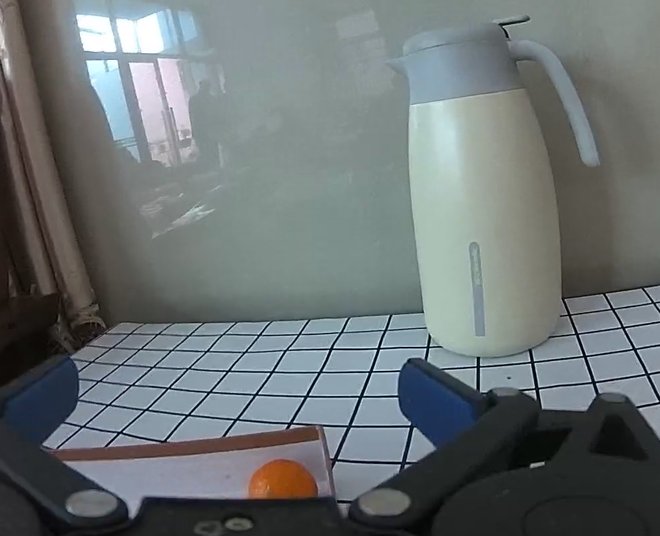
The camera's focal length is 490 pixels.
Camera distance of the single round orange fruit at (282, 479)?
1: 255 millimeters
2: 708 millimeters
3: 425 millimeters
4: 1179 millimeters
1
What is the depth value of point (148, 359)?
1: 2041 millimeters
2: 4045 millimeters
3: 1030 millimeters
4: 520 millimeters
4
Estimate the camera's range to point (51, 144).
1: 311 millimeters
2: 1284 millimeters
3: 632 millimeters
3
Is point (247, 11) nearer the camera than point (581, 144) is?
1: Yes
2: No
2
